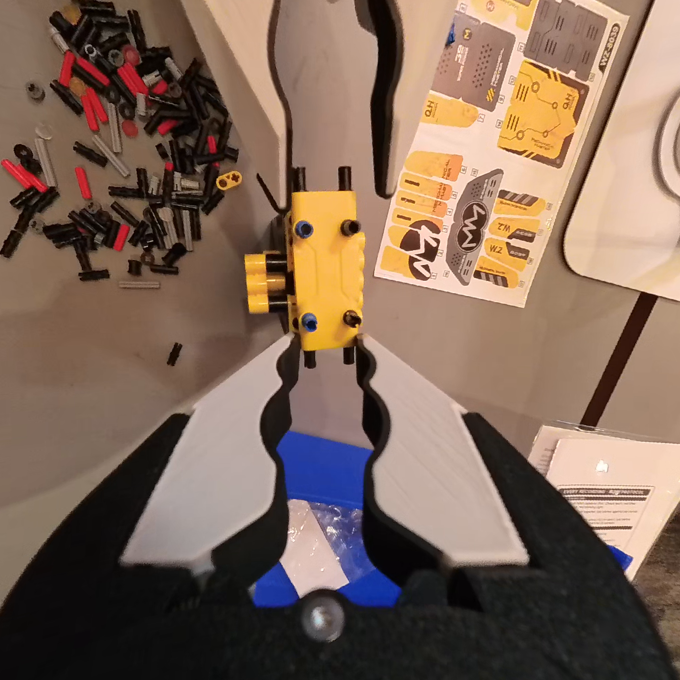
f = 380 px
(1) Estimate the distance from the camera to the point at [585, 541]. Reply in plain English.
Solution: 2.5 inches or so.
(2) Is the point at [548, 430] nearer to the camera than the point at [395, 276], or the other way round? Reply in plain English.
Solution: Closer: the point at [395, 276]
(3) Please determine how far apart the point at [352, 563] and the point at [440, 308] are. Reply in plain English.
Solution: Around 9.4 inches, point to point.
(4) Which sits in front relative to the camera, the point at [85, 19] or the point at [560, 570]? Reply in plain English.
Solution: Closer: the point at [560, 570]
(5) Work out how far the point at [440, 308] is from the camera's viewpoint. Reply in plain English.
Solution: Looks like 11.8 inches.
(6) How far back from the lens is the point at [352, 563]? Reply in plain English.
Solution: It's about 13.0 inches away.
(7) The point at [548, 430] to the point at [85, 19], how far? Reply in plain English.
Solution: Roughly 16.9 inches.
